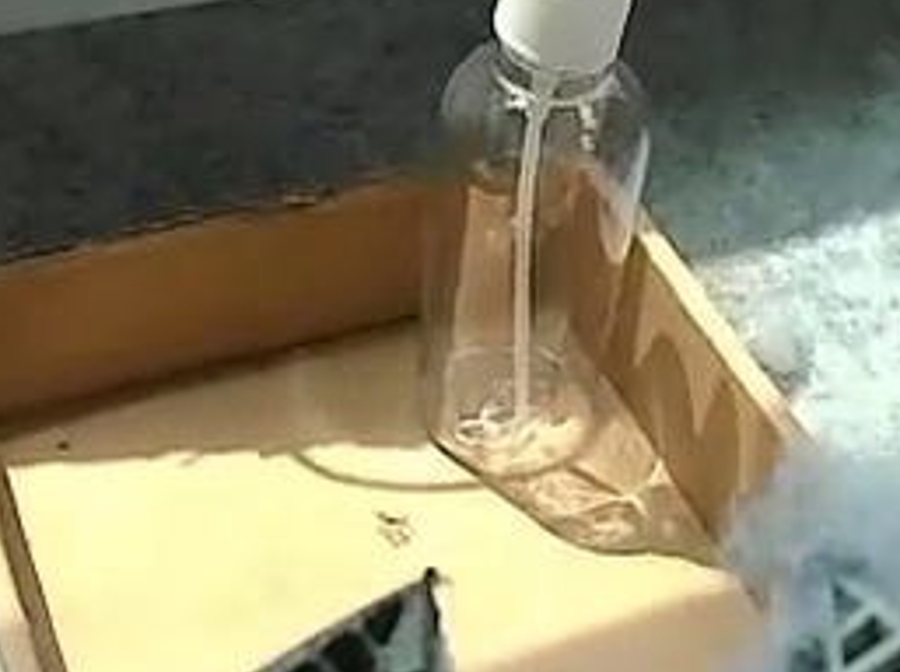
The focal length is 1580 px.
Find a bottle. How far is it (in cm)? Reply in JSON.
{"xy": [534, 215], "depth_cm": 30.4}
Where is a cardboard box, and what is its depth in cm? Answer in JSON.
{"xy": [190, 460], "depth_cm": 34.1}
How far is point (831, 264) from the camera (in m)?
0.406
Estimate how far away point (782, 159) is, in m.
0.432
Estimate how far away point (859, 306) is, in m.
0.397
